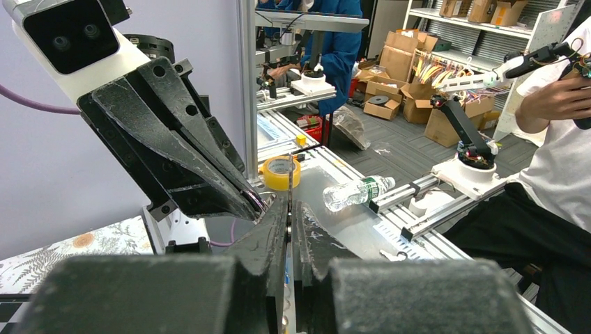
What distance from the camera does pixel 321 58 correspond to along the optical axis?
1.344 meters

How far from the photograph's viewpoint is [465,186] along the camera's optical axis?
32.27 inches

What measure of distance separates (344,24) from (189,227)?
2.309ft

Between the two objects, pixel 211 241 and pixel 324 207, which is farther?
pixel 324 207

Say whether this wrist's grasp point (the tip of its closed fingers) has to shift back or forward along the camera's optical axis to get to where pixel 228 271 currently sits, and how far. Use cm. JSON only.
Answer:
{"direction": "back", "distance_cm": 11.2}

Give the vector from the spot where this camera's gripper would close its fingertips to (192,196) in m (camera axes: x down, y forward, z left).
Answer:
(-0.001, 0.049, 0.067)

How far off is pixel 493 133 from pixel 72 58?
3.628 metres

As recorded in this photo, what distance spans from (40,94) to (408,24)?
4.156 meters

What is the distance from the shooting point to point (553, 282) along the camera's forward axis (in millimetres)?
761

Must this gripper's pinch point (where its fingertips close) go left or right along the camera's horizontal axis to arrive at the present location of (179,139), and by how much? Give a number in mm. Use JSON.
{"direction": "left", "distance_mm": 68}

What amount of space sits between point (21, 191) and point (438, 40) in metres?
4.069

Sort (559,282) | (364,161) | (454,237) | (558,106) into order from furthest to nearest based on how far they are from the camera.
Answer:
(364,161), (454,237), (559,282), (558,106)

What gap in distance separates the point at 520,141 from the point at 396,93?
4.232 feet

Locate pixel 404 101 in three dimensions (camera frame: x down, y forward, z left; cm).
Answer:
(-74.8, 326.7, -117.7)

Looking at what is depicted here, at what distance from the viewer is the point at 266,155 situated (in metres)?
0.970

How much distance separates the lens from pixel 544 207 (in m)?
0.836

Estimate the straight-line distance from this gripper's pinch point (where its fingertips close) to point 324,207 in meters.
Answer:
0.644

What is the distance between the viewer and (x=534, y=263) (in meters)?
0.828

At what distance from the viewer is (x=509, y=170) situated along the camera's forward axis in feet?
8.164

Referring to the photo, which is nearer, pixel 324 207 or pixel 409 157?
pixel 324 207

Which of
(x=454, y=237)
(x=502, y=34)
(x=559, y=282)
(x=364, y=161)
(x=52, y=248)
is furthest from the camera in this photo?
(x=502, y=34)

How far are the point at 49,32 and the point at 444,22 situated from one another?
4208 millimetres

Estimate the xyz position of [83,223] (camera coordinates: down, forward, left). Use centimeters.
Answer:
(12.1, 68.1, 48.9)

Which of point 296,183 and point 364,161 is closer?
point 296,183

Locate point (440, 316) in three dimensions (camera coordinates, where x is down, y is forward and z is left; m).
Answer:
(0.015, 0.030, -0.014)

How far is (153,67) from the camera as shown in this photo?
0.191m

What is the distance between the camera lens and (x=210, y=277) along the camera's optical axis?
0.034 m
